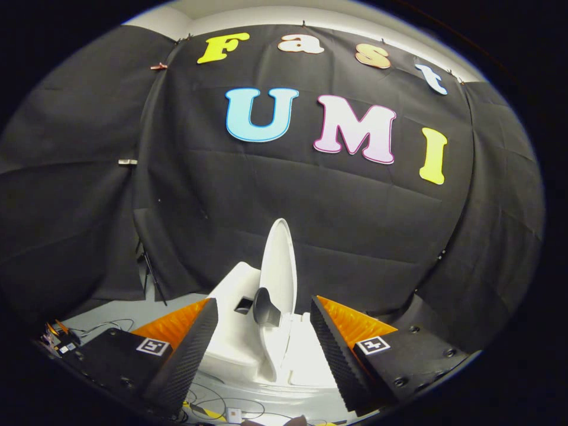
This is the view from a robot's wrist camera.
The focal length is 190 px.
depth to point (x=106, y=234): 71 cm
sensor-to-point (x=187, y=142) distance: 78 cm
point-to-point distance point (x=133, y=160)–point (x=106, y=234): 48 cm
